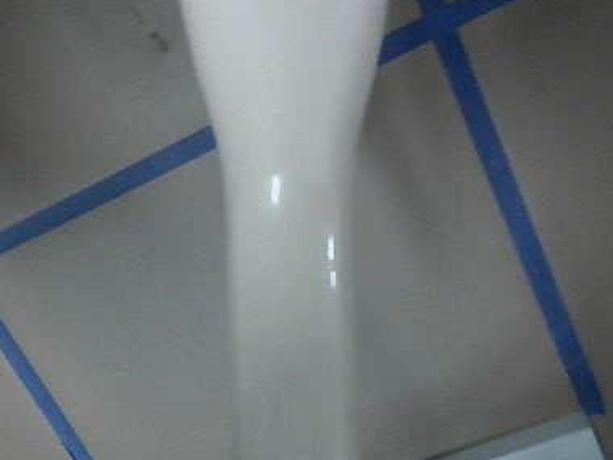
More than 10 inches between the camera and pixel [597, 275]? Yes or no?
Yes
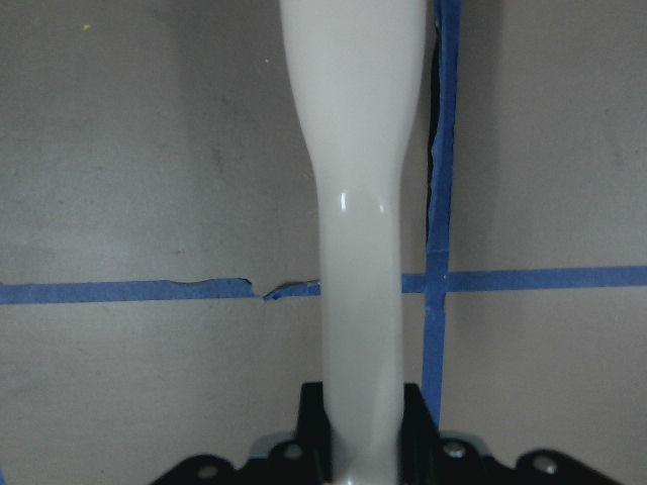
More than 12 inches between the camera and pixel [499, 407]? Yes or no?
No
